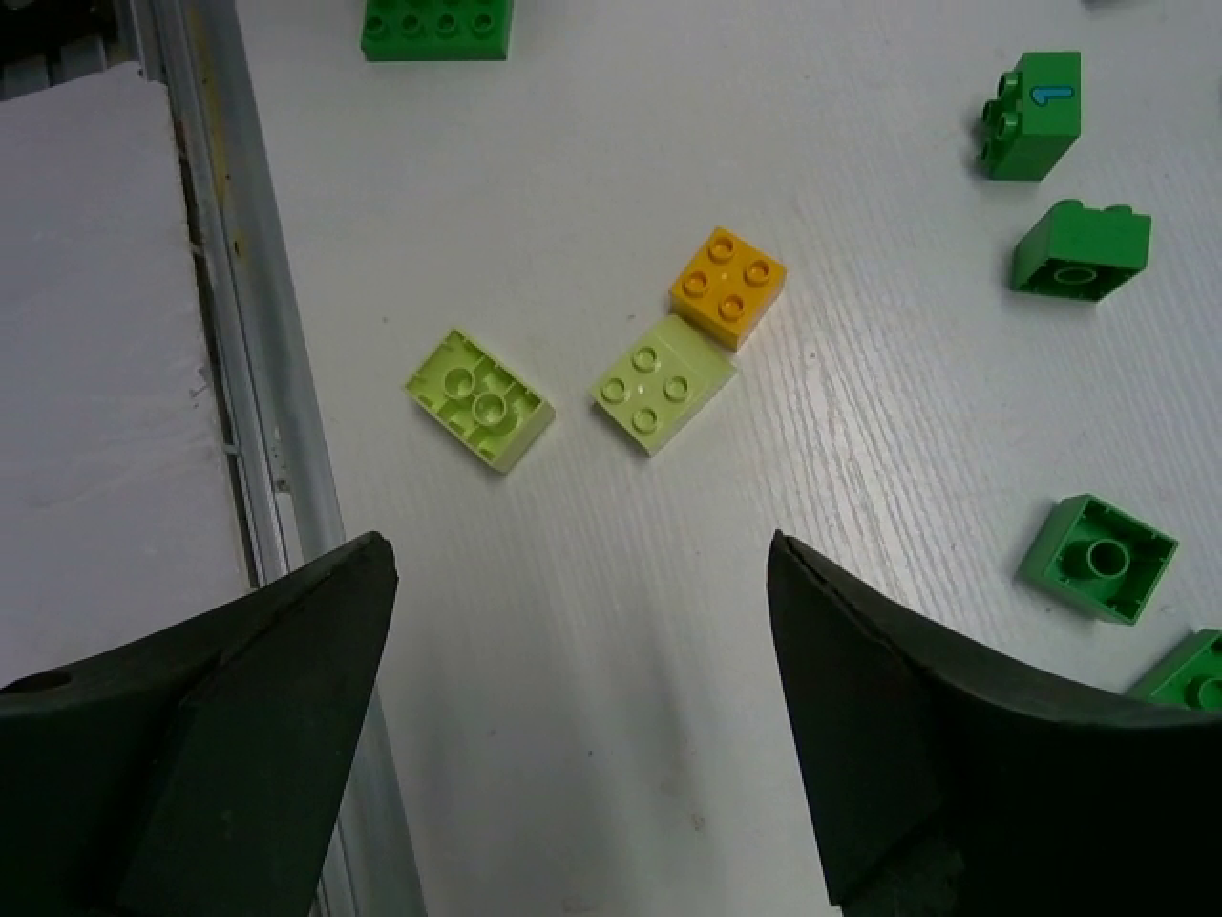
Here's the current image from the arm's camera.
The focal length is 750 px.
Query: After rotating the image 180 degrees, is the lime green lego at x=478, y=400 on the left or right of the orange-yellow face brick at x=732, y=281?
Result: right
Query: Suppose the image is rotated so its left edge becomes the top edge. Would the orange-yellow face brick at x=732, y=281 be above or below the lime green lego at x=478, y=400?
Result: below
